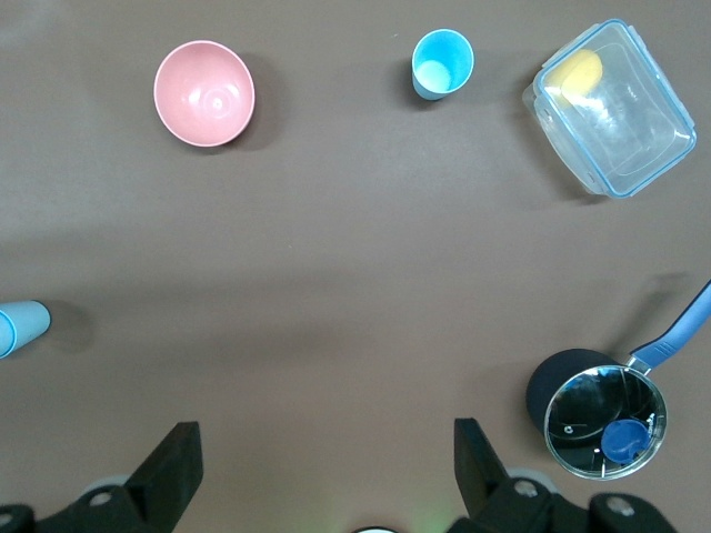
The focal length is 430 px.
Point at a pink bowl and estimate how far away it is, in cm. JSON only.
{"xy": [203, 89], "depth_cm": 59.8}
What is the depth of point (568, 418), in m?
0.616
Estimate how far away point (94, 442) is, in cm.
70.1
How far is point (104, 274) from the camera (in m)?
0.657
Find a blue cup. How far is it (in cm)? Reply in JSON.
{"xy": [442, 56], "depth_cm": 58.1}
